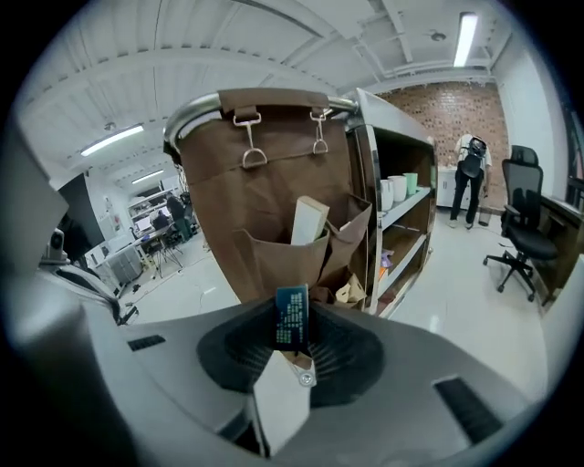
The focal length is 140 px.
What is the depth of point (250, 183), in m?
0.161
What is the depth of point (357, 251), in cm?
33.5
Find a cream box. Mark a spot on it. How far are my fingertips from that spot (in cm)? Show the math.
Where the fingertips would meet: pixel (284, 296), depth ≈ 10.7 cm
Cream box: pixel (307, 221), depth ≈ 13.9 cm
Forward = object depth - fingertip depth = 13.9 - 10.7 = 3.2 cm
Right of the fingertips ≈ 2.2 cm
Down from the fingertips ≈ -6.4 cm
Distance = sqrt(forward^2 + right^2 + down^2) = sqrt(3.2^2 + 2.2^2 + (-6.4)^2) = 7.5 cm
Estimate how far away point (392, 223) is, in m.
0.856
